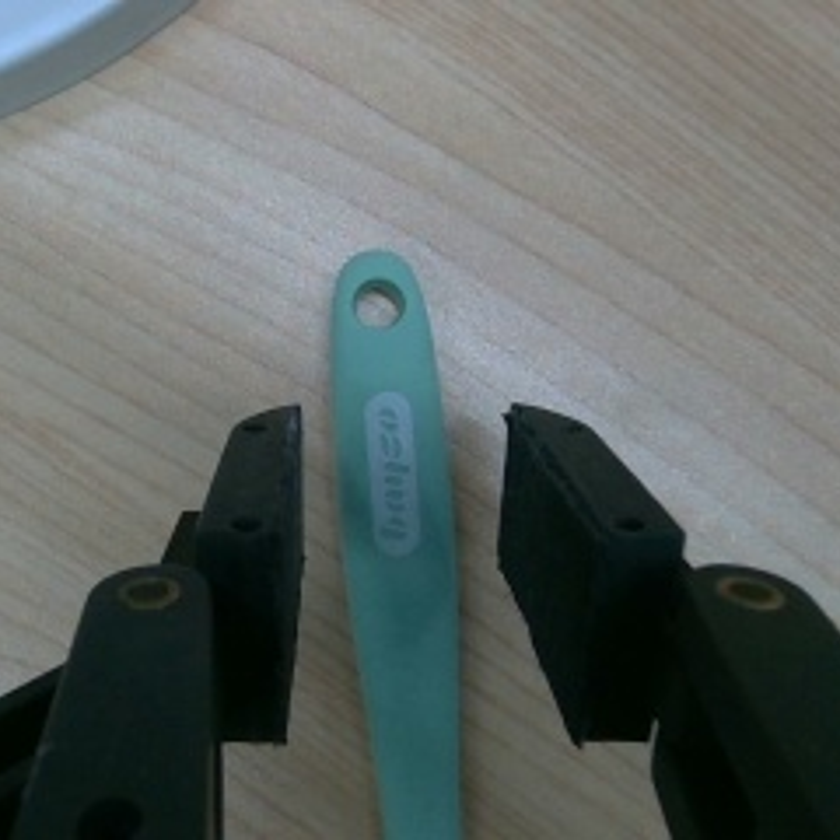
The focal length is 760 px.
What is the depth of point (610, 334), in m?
0.123
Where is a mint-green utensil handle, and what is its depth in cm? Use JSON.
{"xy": [386, 386], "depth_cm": 11.8}
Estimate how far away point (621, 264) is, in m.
0.123
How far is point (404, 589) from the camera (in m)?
0.117
